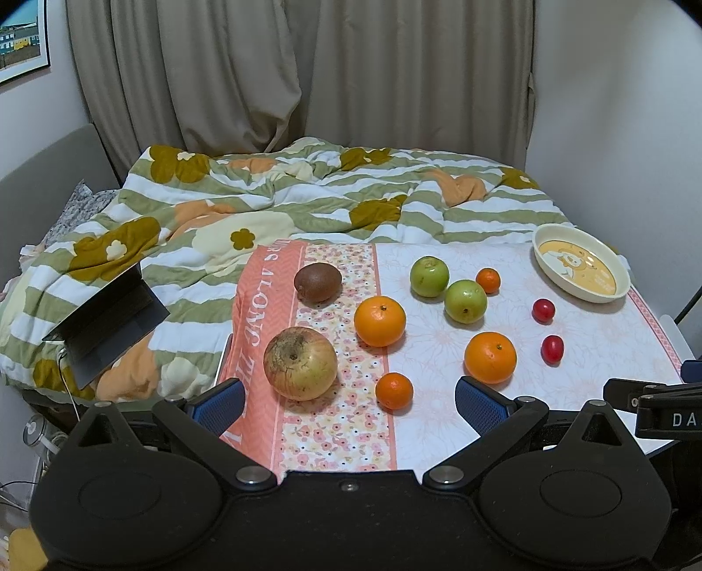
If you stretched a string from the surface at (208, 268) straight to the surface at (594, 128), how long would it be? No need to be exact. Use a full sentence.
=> Going straight from the surface at (208, 268) to the surface at (594, 128) covers 54 inches.
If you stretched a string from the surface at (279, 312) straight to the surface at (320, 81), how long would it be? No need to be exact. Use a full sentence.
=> Going straight from the surface at (279, 312) to the surface at (320, 81) covers 49 inches.
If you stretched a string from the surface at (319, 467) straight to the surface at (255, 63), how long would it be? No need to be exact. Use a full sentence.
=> Going straight from the surface at (319, 467) to the surface at (255, 63) covers 55 inches.
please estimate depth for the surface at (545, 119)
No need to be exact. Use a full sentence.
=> From where the picture was taken, the surface at (545, 119) is about 43 inches away.
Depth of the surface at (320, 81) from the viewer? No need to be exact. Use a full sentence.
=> Seen from the camera, the surface at (320, 81) lies at a depth of 47 inches.
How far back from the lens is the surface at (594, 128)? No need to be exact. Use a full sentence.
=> The photo places the surface at (594, 128) at a depth of 32 inches.
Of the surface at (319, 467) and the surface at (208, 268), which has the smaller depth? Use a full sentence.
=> Measured from the camera, the closer of the surface at (319, 467) and the surface at (208, 268) is the surface at (319, 467).
